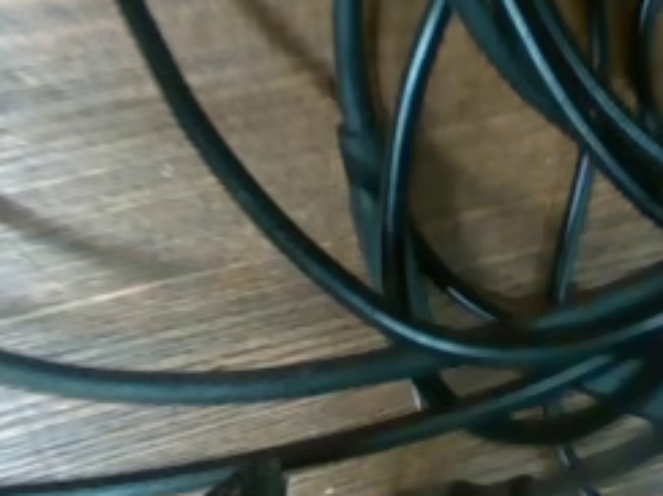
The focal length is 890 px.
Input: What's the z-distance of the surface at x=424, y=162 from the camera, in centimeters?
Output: 14.6
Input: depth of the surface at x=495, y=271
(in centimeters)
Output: 15.2
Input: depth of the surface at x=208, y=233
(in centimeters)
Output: 14.8
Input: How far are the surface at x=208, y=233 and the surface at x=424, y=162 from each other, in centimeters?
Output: 3.6
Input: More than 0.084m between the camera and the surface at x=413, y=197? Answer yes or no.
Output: yes
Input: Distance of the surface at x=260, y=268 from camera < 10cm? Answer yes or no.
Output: no
